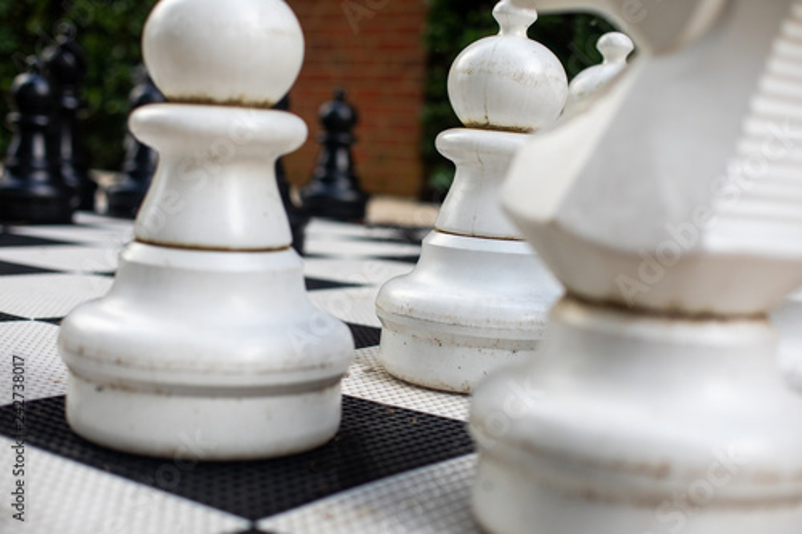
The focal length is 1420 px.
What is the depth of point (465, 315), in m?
1.528
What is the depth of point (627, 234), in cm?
109.2
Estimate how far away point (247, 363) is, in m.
1.245
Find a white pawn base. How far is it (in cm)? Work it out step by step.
Location: (204, 358)
Endpoints: (63, 355), (348, 361)
Size in the image = sqrt((348 - 63)**2 + (361 - 355)**2) = 285 px
Actual size ~ 25.4 cm
Distance = focal length * actual size / size in the image = 1420 * 25.4 / 285 = 126.6 cm
